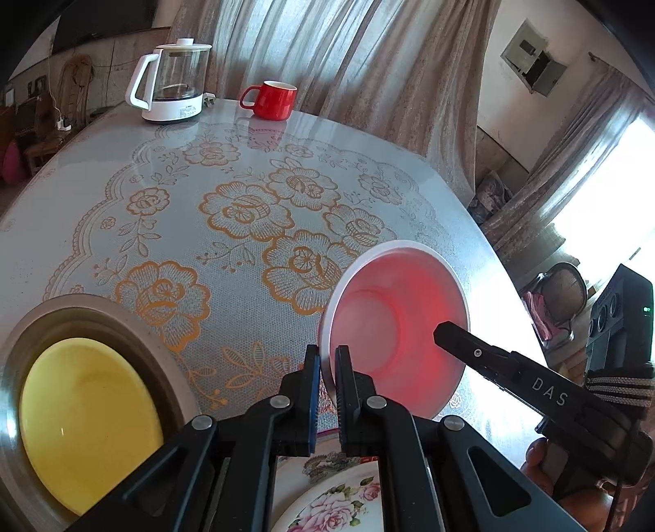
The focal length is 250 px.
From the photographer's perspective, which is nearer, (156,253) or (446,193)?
(156,253)

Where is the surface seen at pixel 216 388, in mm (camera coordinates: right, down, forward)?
(-80, 75, 162)

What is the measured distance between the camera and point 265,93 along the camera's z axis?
1.358ft

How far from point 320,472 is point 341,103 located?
181.5 centimetres

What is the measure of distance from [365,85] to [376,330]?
1714 millimetres

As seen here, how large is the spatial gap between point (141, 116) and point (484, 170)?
110.93 inches

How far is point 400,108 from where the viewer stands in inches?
50.60

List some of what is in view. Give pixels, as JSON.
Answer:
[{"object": "yellow bowl", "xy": [82, 413]}]

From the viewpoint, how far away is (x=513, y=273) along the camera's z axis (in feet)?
6.232

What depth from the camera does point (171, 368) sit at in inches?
4.44

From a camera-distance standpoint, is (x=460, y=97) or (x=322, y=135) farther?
(x=460, y=97)

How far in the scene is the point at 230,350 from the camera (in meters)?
0.183

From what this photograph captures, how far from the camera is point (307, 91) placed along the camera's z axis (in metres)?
1.271

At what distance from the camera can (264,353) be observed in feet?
0.634

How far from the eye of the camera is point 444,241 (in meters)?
0.420

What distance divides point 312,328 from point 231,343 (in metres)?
0.073

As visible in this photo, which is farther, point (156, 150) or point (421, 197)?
point (421, 197)

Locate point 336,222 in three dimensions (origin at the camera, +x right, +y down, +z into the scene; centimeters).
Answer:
(1.4, -8.4, 32.5)
